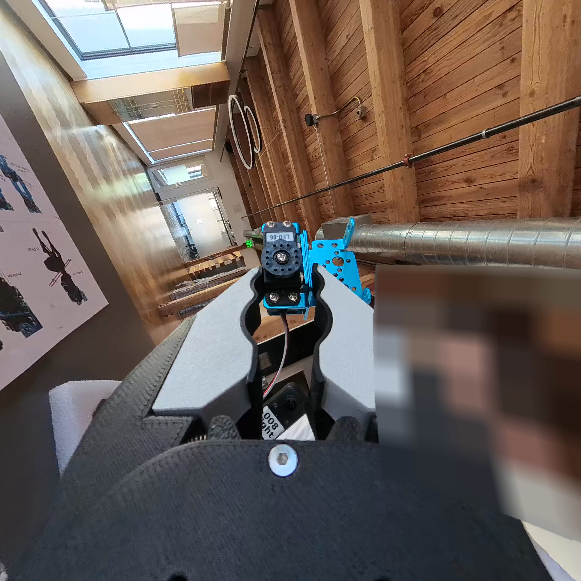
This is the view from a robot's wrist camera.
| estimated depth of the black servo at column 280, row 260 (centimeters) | 13 |
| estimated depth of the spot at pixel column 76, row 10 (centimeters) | 343 |
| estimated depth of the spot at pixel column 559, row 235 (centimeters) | 122 |
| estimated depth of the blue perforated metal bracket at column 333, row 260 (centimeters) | 16 |
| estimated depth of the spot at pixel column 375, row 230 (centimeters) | 253 |
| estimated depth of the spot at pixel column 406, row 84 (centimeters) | 234 |
